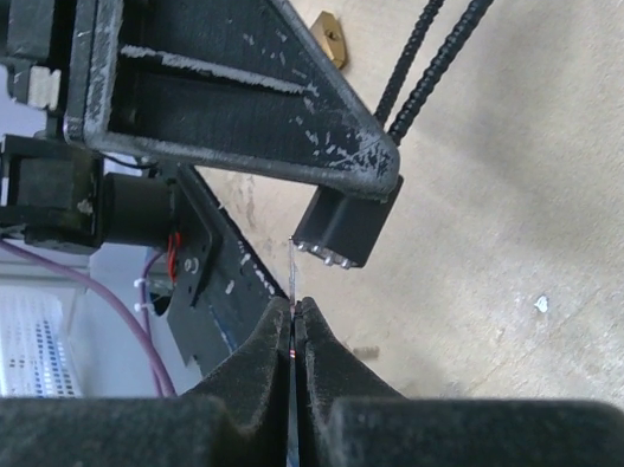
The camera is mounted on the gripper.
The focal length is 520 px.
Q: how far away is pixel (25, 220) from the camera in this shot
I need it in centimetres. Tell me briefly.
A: 36.7 cm from the camera.
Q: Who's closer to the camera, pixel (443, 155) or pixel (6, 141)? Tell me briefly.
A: Pixel (443, 155), I think.
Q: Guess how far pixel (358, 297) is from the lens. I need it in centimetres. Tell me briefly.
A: Its depth is about 26.5 cm.
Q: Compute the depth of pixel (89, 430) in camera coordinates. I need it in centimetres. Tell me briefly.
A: Close to 3.2 cm.
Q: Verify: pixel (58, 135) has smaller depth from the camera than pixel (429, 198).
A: Yes
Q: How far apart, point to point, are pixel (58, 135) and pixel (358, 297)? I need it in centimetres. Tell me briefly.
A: Somewhere around 16.9 cm.
